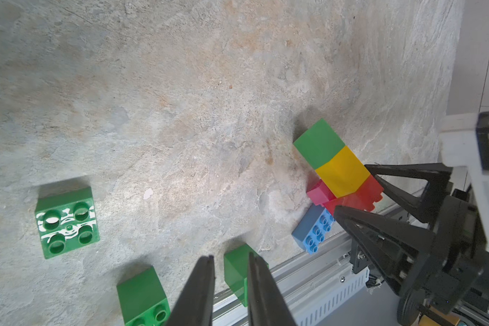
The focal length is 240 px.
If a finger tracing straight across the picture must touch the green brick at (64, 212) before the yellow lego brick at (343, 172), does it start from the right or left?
left

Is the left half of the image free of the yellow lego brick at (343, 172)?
yes

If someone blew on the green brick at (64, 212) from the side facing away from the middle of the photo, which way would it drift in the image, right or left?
right

